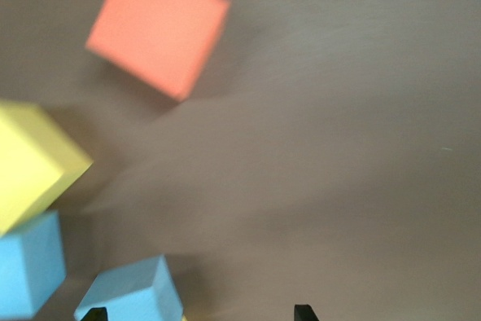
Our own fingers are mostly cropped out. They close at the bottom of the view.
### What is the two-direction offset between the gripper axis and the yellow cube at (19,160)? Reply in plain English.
To center the yellow cube at (19,160) on the tool axis, the gripper moves 0.115 m to the left and 0.078 m up.

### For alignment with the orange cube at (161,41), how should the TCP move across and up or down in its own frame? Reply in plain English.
0.025 m to the left and 0.149 m up in the tool frame.

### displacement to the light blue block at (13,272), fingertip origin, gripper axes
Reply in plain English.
I'd say 0.131 m to the left, 0.003 m up and 0.050 m forward.

